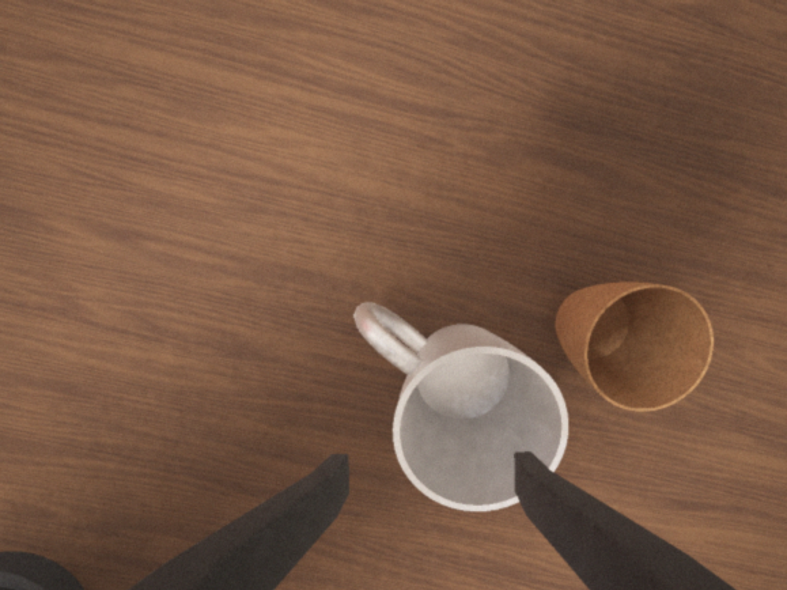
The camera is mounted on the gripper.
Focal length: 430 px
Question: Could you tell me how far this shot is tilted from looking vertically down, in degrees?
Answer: 8 degrees

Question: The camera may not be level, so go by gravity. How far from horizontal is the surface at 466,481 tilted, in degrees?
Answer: 87 degrees

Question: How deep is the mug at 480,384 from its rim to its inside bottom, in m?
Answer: 0.079 meters

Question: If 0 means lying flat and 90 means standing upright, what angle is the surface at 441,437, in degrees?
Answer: 85 degrees

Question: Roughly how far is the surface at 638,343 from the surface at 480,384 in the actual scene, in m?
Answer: 0.095 meters

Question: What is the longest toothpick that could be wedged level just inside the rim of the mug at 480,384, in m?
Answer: 0.069 meters

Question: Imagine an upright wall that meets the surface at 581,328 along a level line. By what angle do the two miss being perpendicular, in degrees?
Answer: 88 degrees

